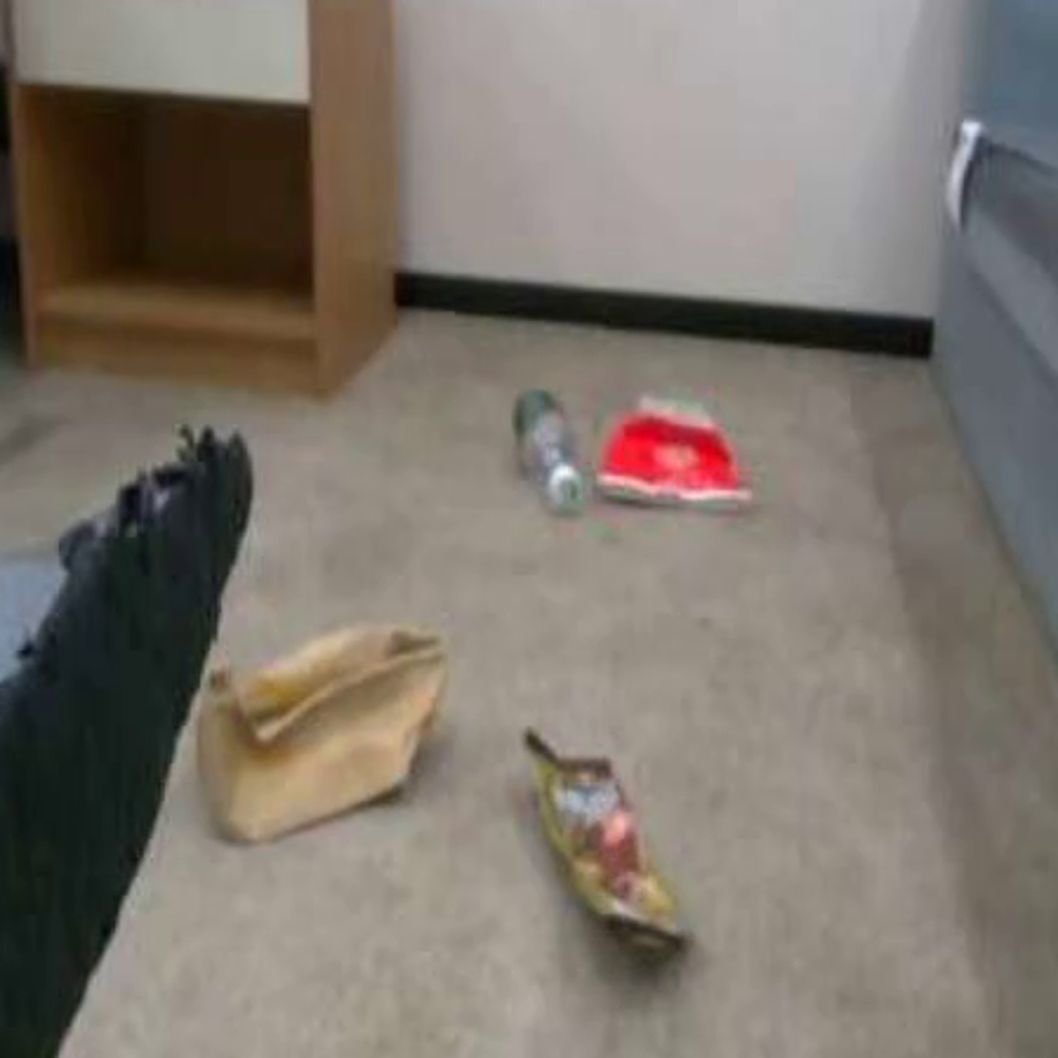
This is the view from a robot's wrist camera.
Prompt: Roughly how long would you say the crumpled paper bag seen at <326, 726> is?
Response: It's 167 millimetres long.

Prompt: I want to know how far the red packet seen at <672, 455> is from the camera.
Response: Depth: 1247 millimetres.

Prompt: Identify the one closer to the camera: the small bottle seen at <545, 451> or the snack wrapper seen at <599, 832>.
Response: The snack wrapper is closer to the camera.

